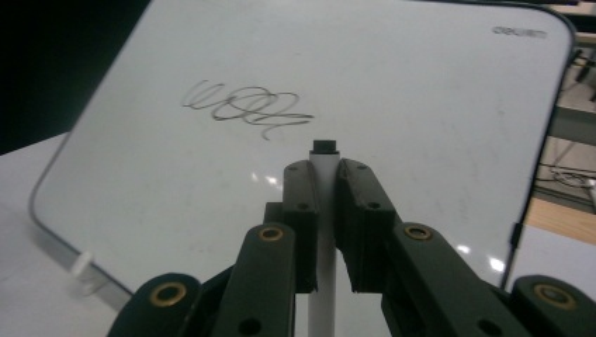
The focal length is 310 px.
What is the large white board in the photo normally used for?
It is used for writing or drawing things that can be wiped off later.

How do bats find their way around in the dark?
Many bats make high-pitched calls and listen for the echoes.

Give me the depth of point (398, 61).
0.225 meters

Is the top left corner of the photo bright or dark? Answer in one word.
Dark

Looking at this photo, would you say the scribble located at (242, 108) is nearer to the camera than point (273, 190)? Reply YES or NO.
NO

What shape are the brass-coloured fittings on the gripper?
Round, like rings

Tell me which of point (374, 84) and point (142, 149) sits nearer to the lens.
point (374, 84)

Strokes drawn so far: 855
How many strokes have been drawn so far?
855 strokes

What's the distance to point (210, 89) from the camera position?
0.278 meters

